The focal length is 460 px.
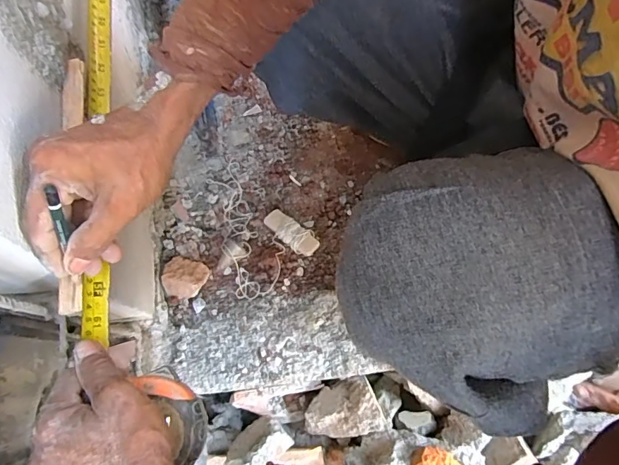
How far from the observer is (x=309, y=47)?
39.8cm

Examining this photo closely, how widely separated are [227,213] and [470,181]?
0.517 m

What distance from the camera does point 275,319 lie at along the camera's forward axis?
604 mm

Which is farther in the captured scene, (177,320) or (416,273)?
(177,320)

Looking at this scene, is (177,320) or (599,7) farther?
(177,320)

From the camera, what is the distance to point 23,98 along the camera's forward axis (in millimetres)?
304

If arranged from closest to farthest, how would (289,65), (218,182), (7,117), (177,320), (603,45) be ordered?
(603,45)
(7,117)
(289,65)
(177,320)
(218,182)

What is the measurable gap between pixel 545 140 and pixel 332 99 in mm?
203

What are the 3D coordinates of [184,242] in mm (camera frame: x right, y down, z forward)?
(-178, 14, 643)

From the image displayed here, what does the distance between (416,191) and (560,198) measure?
2.67 inches

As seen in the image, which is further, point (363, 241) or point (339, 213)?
point (339, 213)

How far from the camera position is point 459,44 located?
418 mm

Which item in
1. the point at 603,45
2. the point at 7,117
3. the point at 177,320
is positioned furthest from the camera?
the point at 177,320

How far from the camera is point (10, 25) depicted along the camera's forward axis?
29.6 cm

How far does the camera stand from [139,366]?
0.559 metres

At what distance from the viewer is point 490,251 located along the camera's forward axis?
19.0cm

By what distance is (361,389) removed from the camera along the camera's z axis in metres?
0.614

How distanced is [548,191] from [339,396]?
476mm

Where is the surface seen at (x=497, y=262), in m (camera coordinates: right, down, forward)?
(0.077, 0.012, 0.190)

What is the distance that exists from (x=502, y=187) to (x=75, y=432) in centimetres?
26.8

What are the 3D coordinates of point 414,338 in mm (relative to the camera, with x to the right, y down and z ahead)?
(48, 48, 210)

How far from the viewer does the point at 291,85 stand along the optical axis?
43.6 centimetres

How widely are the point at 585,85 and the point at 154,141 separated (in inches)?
10.15
